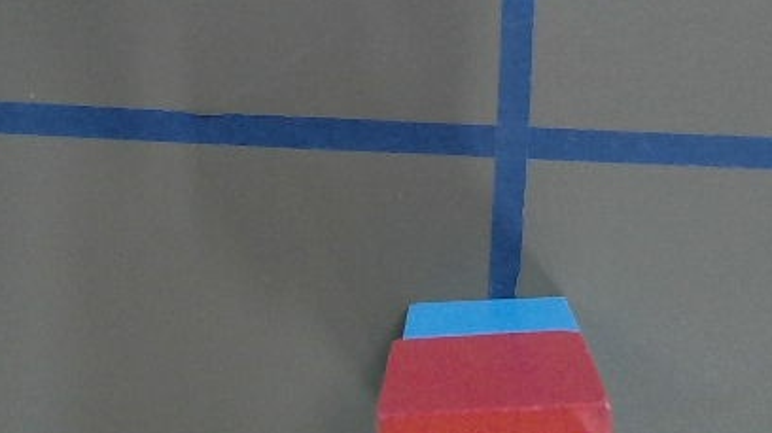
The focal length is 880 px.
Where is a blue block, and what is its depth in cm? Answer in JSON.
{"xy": [519, 314], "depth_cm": 26.2}
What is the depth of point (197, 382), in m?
0.28
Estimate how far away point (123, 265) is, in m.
0.28
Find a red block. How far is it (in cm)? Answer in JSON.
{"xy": [519, 386], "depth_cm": 20.1}
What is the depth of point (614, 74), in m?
0.27
